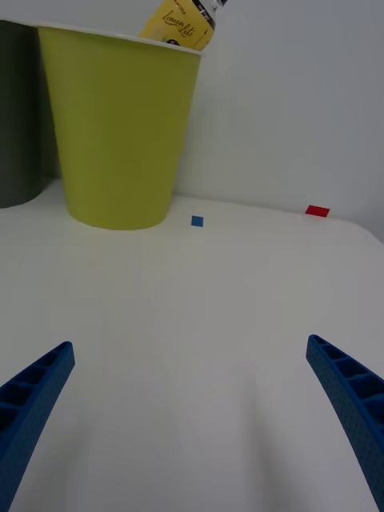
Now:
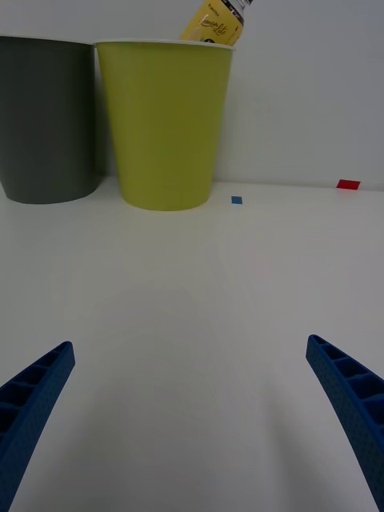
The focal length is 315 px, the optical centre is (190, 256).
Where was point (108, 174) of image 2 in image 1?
[56, 176]
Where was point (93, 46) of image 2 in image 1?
[36, 30]
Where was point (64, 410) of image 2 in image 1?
out of view
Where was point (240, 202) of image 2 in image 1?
[201, 223]
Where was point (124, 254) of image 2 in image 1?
[52, 286]
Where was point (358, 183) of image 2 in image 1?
[327, 210]
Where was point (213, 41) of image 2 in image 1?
[177, 43]
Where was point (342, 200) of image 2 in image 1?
[309, 228]
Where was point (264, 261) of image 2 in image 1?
[217, 303]
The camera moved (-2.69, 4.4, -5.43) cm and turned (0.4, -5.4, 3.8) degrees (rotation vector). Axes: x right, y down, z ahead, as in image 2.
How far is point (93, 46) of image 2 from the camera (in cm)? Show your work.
Match in image 1: (36, 30)
Lens distortion: too large to triangulate
Estimated depth ≈ 46.1 cm
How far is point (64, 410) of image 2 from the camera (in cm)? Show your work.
Match in image 1: out of view, so can't triangulate
Estimated depth ≈ 20.9 cm
